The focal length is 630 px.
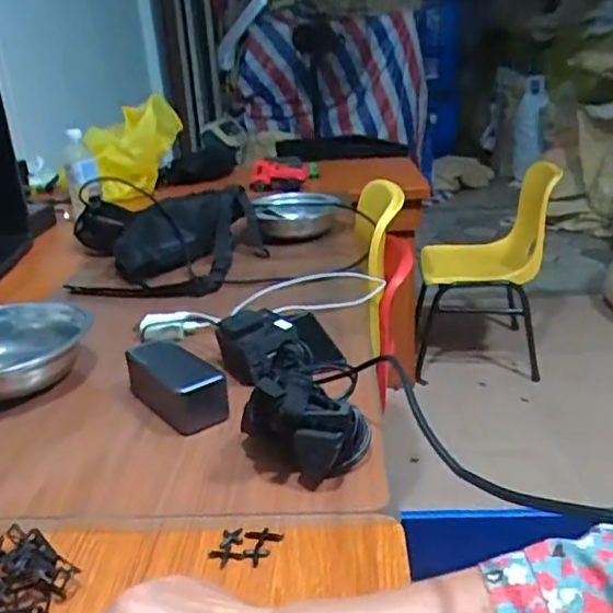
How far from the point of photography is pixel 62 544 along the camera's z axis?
18.96 inches

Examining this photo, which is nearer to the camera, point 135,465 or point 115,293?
point 135,465

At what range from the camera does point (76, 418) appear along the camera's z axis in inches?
25.20

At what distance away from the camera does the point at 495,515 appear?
3.059 ft

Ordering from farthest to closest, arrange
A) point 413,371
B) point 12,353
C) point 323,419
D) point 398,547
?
point 413,371, point 12,353, point 323,419, point 398,547

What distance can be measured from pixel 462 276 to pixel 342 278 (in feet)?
2.932

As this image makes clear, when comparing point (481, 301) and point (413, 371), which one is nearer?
point (413, 371)

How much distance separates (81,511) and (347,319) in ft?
1.529

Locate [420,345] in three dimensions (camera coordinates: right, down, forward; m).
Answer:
(0.373, 0.127, 2.059)

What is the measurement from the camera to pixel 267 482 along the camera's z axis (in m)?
0.538

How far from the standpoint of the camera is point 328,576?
0.440 meters

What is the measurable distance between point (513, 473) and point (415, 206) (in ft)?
2.559

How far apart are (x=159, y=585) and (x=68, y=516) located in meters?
0.207

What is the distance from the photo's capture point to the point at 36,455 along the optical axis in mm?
586

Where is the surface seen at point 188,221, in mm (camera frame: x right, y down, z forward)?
(-208, -150, 1115)

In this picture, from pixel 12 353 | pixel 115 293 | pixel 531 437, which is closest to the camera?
pixel 12 353

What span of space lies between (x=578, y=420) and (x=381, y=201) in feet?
3.214

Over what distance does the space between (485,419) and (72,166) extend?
1.257 meters

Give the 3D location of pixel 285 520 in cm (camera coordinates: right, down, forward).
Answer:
(-1.7, 16.6, 49.1)

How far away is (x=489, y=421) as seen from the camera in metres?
1.769

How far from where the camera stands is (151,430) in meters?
0.621

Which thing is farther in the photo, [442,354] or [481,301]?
[481,301]

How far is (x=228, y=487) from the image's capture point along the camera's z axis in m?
0.536
